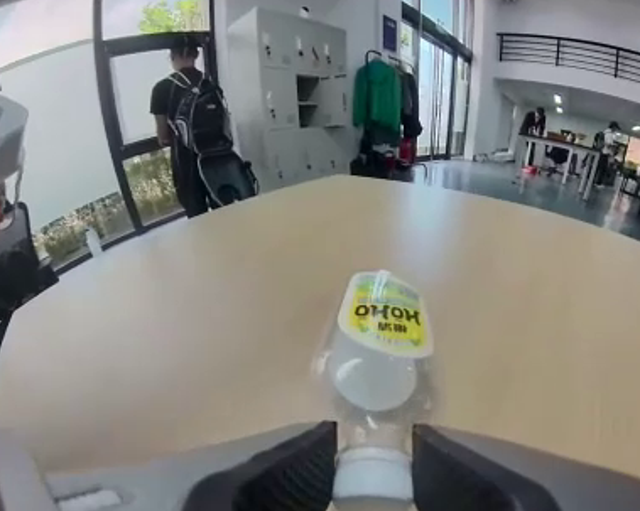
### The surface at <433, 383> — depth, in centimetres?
roughly 15.5 centimetres

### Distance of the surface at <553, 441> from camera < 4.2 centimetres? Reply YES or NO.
NO

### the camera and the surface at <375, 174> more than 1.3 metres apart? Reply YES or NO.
YES

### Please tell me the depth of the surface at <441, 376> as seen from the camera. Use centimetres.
roughly 15.9 centimetres

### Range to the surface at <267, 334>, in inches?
roughly 9.1 inches

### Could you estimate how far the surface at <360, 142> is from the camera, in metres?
roughly 2.804 metres

